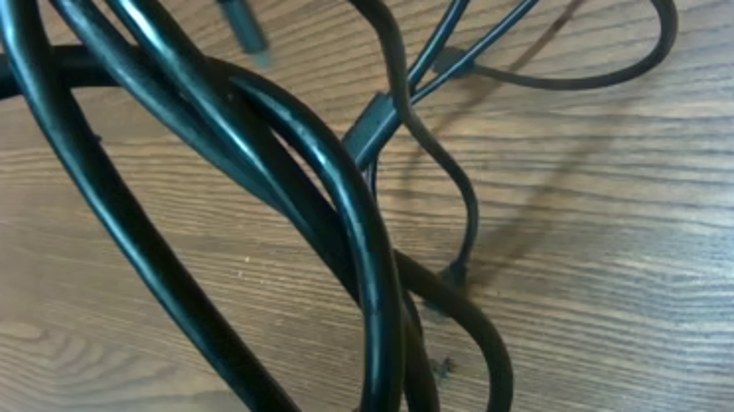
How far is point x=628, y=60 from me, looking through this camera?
28.7 cm

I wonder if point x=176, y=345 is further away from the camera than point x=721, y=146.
yes

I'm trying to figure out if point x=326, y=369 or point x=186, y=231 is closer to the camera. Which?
point x=326, y=369

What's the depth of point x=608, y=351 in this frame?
27.7 cm

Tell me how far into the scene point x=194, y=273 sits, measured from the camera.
43.8 cm

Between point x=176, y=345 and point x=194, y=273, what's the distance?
5.4 cm

